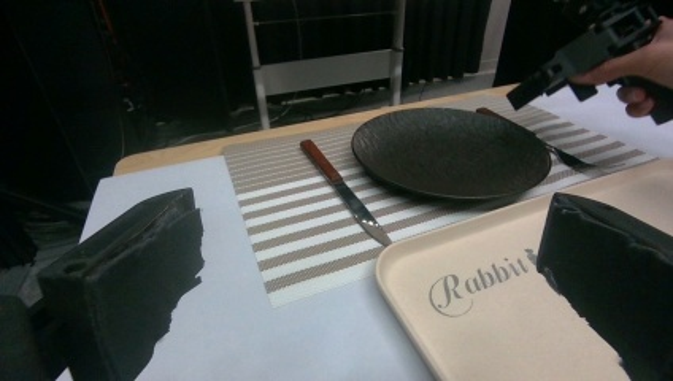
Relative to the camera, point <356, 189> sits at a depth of 0.35 meters.
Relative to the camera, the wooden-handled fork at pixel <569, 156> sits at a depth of 0.39 meters.
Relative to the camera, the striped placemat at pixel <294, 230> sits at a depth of 0.30 meters.
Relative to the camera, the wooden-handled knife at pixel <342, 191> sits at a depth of 0.34 meters.
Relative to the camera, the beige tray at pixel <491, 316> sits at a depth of 0.22 meters.
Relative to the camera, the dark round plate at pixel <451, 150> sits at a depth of 0.40 meters.
